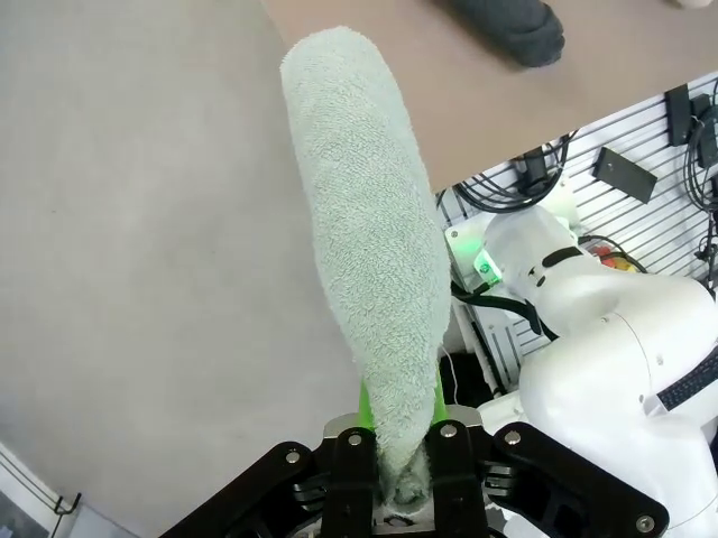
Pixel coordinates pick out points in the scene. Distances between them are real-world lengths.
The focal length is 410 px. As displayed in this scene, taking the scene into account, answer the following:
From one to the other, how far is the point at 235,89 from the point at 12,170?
108.7 centimetres

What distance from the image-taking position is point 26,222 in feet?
4.46

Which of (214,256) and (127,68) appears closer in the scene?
(127,68)

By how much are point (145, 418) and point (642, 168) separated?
7.667ft

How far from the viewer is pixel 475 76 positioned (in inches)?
17.07

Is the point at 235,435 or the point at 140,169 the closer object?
the point at 140,169

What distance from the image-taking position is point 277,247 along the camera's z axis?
147.6 cm

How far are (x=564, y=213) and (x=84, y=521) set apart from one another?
12.273 feet

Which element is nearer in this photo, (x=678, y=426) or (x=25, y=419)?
(x=678, y=426)

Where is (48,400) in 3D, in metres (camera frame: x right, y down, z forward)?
(-1.866, 0.767, 1.867)

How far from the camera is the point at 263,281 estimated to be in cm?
154.0

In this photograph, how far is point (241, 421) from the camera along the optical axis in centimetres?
190.4

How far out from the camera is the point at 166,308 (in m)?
1.58

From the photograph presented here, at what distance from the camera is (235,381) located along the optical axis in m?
1.78

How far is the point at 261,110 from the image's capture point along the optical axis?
1.25m

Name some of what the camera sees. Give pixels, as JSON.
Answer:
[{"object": "pale green cone towel", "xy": [366, 224]}]

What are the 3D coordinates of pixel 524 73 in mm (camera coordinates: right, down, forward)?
(205, -247, 430)

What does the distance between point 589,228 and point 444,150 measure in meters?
0.39
